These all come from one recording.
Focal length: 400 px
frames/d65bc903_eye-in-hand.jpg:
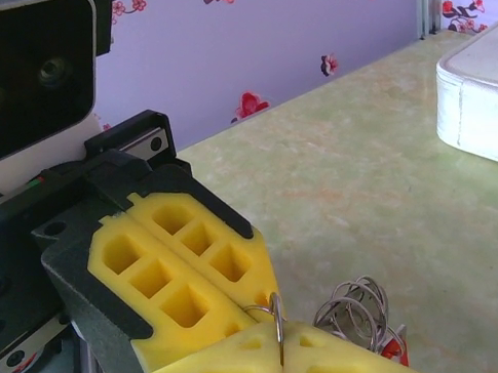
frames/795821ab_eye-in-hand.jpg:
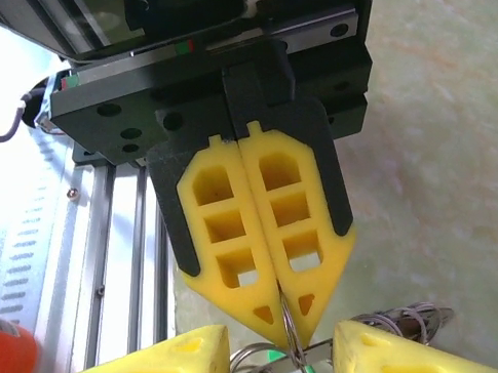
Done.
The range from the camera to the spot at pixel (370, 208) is 32 centimetres.
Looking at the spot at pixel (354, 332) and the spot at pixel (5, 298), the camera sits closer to the spot at pixel (354, 332).
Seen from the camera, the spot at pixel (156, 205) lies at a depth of 35 centimetres.
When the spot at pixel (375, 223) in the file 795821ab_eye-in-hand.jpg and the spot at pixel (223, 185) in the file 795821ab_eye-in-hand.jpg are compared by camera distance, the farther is the spot at pixel (375, 223) in the file 795821ab_eye-in-hand.jpg.
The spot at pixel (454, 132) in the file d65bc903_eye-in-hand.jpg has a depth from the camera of 45 centimetres.
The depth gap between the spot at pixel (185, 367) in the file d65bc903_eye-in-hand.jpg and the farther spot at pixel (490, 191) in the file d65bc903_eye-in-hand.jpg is 32 centimetres.
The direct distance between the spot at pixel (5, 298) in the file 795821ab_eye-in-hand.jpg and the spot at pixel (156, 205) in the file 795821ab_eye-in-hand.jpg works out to 13 centimetres.
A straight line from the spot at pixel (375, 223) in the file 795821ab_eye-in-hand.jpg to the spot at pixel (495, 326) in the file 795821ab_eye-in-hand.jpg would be 11 centimetres long.
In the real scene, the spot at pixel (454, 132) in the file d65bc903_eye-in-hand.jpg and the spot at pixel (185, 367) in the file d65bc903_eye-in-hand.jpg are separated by 47 centimetres, point to point.
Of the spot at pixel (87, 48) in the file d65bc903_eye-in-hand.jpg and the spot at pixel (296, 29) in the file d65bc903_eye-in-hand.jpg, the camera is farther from the spot at pixel (296, 29) in the file d65bc903_eye-in-hand.jpg.
